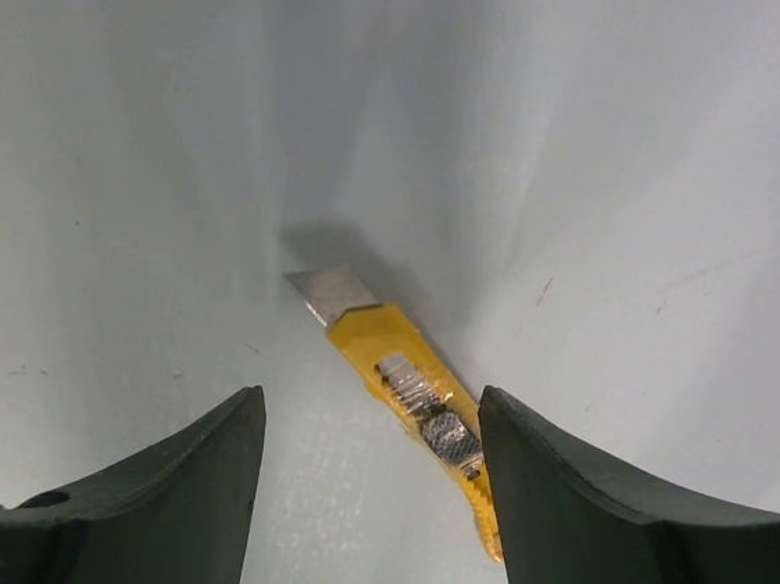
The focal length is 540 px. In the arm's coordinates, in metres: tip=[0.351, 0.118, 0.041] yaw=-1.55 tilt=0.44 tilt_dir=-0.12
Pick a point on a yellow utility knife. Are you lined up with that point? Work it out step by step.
Yellow utility knife: pixel (414, 417)
Going straight down, the gripper lands at: (362, 363)
Gap right in the image ≈ 0.016 m
Gap up in the image ≈ -0.018 m
Image right, in the arm's axes = (cos(yaw), sin(yaw)) = (cos(-1.55), sin(-1.55)) = (0.021, -1.000)
Image up, in the arm's axes = (-sin(yaw), cos(yaw)) = (1.000, 0.021)
Move = gap right * image right + gap up * image up = 0.016 * (0.021, -1.000) + (-0.018) * (1.000, 0.021) = (-0.018, -0.016) m
New position = tip + move = (0.351, 0.118) + (-0.018, -0.016) = (0.333, 0.102) m
Length of the move = sqrt((-0.018)^2 + (-0.016)^2) = 0.024 m
Lined up (within 0.02 m)? 0.024 >= 0.02, so no
